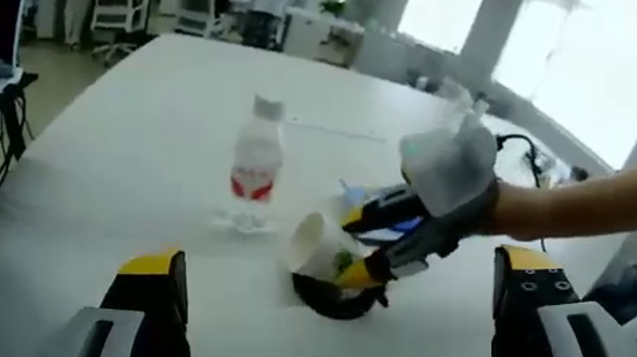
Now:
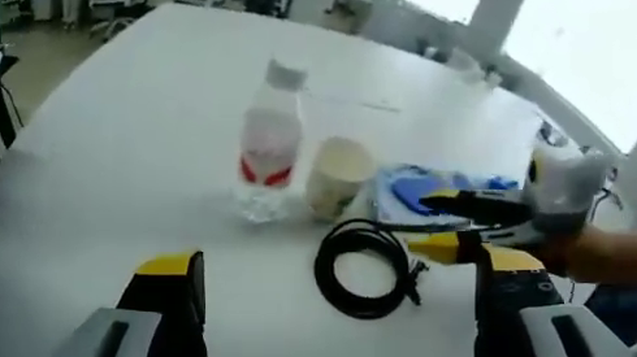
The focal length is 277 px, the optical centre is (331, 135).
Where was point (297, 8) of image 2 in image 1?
[291, 40]
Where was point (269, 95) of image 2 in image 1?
[255, 124]
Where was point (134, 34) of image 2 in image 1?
[137, 61]
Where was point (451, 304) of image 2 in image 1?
[425, 312]
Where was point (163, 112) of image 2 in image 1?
[163, 135]
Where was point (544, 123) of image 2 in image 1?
[530, 147]
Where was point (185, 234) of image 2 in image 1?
[176, 240]
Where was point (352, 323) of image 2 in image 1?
[328, 324]
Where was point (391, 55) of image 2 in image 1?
[380, 86]
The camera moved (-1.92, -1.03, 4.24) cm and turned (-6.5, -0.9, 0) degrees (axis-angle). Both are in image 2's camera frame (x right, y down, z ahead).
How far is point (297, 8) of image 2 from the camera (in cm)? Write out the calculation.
In image 1: (291, 40)
Lens distortion: too large to triangulate
Estimated depth ≈ 291.0 cm
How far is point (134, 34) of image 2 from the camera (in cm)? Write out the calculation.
In image 1: (137, 61)
Lens distortion: too large to triangulate
Estimated depth ≈ 54.9 cm
